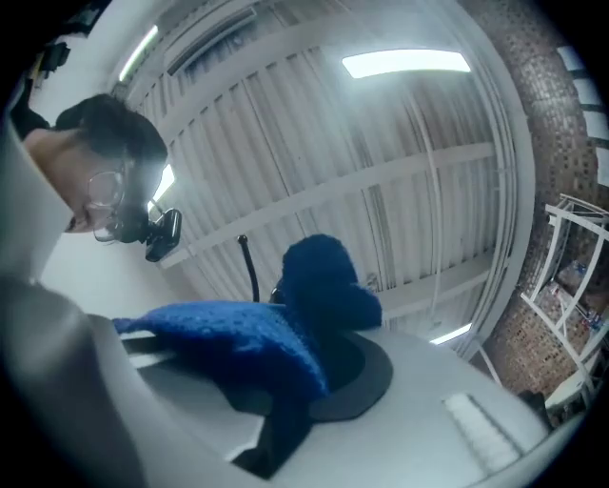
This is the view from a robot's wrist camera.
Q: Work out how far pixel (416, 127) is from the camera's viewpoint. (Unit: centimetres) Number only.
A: 104.4
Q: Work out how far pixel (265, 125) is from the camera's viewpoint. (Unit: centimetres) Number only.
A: 125.6
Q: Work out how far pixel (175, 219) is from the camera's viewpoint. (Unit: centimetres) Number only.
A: 19.9
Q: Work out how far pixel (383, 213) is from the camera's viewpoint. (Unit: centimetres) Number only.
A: 147.1
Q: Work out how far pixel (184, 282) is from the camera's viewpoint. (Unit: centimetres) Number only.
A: 240.4
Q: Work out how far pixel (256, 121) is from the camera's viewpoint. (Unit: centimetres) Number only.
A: 124.3
